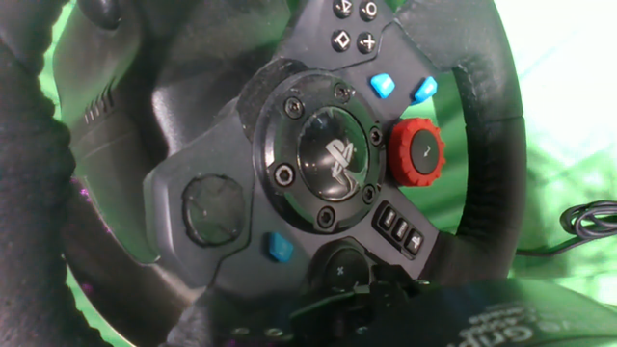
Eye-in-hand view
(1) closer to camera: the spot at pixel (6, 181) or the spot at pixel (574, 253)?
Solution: spot at pixel (6, 181)
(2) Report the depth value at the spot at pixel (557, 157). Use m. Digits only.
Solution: 0.342
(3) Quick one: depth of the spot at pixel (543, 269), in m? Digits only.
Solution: 0.371
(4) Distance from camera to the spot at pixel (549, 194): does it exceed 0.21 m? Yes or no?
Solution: Yes
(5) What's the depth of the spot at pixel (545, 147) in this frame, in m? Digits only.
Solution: 0.340
